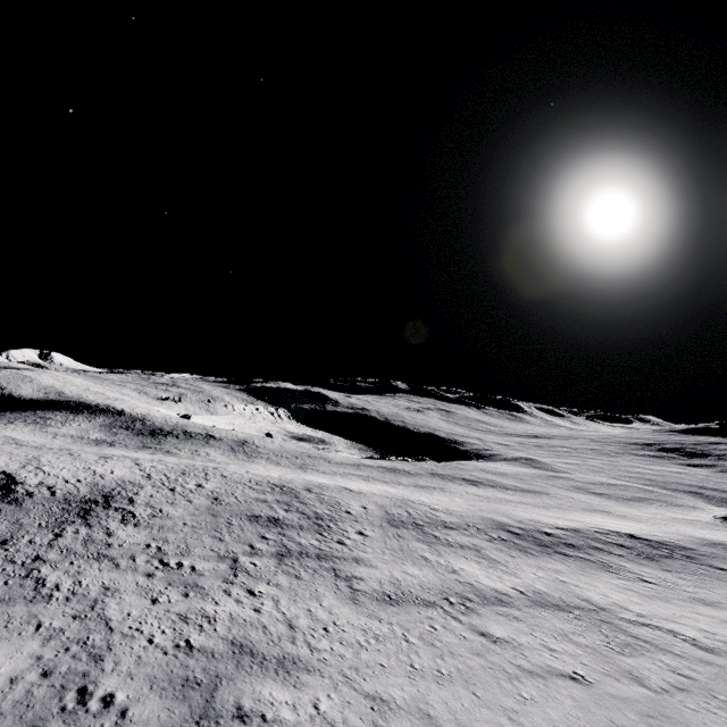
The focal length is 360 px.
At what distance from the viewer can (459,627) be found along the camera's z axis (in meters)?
18.8

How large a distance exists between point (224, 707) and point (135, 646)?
19.1 feet

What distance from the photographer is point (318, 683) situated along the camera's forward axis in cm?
1391

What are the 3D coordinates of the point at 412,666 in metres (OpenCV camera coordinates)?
(2.08, 12.76, 15.32)

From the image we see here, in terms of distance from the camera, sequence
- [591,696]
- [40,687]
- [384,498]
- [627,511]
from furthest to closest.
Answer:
[627,511] → [384,498] → [591,696] → [40,687]

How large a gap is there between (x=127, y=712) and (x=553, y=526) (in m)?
41.2

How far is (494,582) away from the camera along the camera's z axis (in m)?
25.2

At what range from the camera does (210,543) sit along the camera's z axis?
88.7 ft

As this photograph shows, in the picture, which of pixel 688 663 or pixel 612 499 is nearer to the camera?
pixel 688 663

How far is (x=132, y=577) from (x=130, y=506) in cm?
1309

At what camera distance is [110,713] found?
11.9 metres

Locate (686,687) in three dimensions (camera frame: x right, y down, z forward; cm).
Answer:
(1329, 1333, 1495)

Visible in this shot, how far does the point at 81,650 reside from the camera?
15.1 m

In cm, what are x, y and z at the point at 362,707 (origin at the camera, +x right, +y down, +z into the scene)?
(-2, 1208, 1278)

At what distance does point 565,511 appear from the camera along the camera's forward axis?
53.3 m

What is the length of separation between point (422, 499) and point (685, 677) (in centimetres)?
3481

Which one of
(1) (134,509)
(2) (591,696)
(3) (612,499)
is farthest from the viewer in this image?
(3) (612,499)

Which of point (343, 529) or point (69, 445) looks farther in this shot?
point (69, 445)

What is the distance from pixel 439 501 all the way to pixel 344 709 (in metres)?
39.0

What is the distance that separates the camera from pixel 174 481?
133 ft

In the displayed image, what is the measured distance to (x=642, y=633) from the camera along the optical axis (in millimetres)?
19641

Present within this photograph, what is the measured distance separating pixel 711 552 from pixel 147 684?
47.8 metres

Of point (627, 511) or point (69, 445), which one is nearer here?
point (627, 511)
